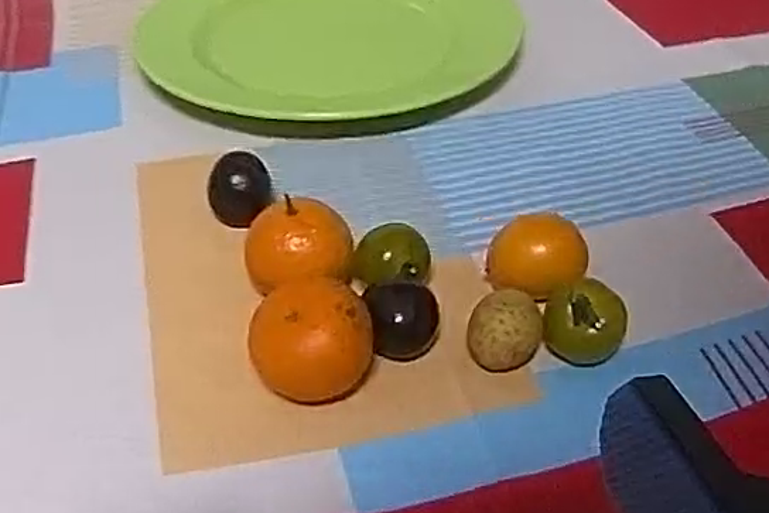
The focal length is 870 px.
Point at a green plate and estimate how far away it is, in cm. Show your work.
Location: (338, 31)
Endpoints: (133, 48), (522, 23)
Apparent size = sqrt((522 - 133)^2 + (48 - 23)^2) = 390 px
Real size: about 21.6 cm
Distance = focal length * real size / apparent size = 870 * 21.6 / 390 = 48.2 cm
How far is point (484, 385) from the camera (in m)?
0.28
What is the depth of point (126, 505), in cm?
24.6
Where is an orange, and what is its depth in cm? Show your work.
Location: (307, 331)
Endpoints: (310, 277), (310, 403)
Apparent size = 403 - 277 = 126 px
Real size: about 4.0 cm
Distance = focal length * real size / apparent size = 870 * 4.0 / 126 = 27.6 cm
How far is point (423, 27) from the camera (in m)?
0.49
